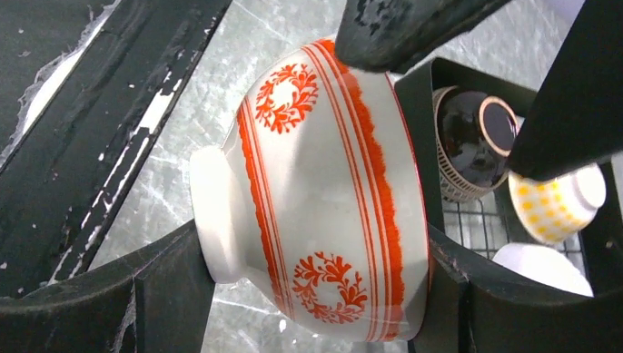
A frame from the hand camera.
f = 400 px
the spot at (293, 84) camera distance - 11.3 cm.
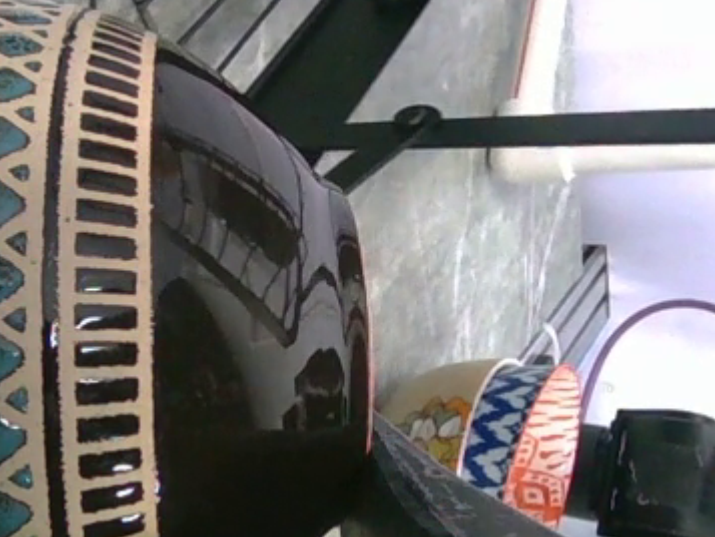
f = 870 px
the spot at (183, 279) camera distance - 9.2 cm.
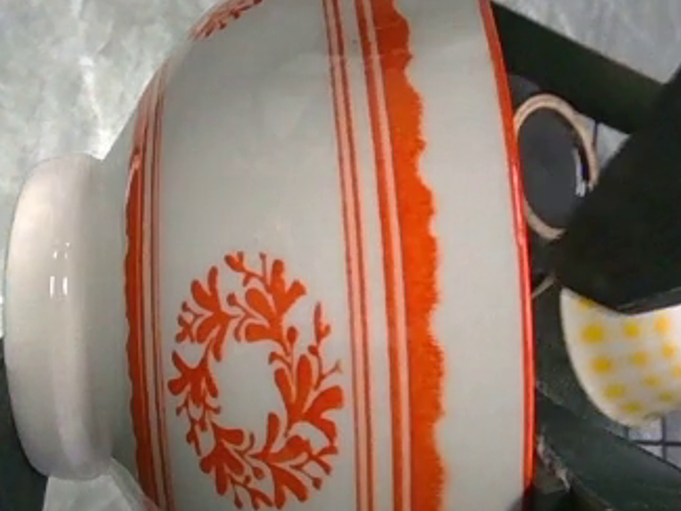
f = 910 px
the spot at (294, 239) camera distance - 9.2 cm.
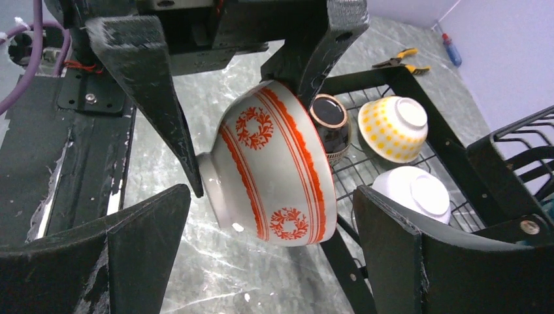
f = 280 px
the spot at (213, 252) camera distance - 32.2 cm.
